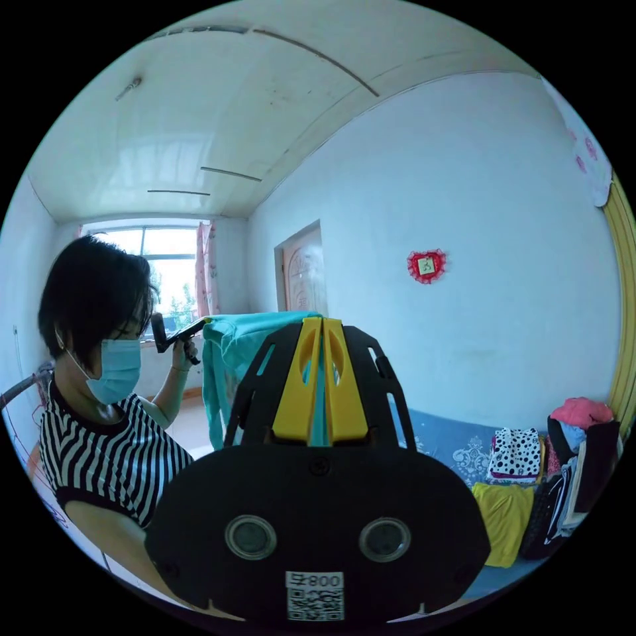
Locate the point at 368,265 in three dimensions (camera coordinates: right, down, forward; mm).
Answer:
(425, -508, 1596)

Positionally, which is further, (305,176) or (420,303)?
(305,176)

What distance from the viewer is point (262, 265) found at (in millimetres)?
3285

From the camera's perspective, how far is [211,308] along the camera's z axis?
10.676 feet

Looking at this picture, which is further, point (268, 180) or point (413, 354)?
point (268, 180)

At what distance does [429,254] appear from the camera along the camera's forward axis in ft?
3.817

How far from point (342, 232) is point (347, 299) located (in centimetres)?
70.4

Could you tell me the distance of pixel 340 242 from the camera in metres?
1.809

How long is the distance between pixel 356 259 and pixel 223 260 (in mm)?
3107

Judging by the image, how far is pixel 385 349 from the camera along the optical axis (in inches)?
60.52

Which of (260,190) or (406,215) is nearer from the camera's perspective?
(406,215)

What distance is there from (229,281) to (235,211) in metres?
1.567

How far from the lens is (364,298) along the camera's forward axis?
5.500ft

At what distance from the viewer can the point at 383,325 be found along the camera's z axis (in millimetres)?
1548

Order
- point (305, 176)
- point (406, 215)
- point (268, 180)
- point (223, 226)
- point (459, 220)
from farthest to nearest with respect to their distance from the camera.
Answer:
point (223, 226) > point (268, 180) > point (305, 176) > point (406, 215) > point (459, 220)

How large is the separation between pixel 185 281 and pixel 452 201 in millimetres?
4260

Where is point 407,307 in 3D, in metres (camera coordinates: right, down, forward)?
(0.676, -0.115, 1.361)

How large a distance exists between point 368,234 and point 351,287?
53.4 centimetres

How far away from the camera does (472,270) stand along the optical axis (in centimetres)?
94.5

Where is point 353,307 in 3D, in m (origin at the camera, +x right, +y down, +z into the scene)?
(0.317, -0.149, 1.783)

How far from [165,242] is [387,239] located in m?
4.164

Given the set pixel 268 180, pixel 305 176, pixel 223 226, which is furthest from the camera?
pixel 223 226

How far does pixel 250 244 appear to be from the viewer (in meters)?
3.672
